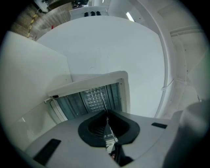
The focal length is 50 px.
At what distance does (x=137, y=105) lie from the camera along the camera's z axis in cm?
51.9

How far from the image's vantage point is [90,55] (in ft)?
1.001

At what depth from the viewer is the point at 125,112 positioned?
152 millimetres

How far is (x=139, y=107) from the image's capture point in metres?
0.540

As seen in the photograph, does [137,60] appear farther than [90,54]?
Yes

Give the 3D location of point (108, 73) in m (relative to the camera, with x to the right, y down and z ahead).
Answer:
(0.006, -0.028, 0.117)

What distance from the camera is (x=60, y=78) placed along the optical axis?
0.660 ft

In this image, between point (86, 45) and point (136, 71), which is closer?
point (86, 45)

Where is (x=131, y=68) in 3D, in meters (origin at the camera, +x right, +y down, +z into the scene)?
(0.221, -0.149, 0.389)

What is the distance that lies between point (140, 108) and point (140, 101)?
4.83 inches

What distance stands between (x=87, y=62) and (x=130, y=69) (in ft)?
1.166

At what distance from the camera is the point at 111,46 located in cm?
31.9

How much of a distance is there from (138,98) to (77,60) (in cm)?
68.6

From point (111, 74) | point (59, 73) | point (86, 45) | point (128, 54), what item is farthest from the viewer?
point (128, 54)

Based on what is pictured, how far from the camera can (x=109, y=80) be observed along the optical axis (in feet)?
0.391

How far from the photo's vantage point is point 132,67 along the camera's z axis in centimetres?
38.9

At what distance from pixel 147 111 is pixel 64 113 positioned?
1071mm
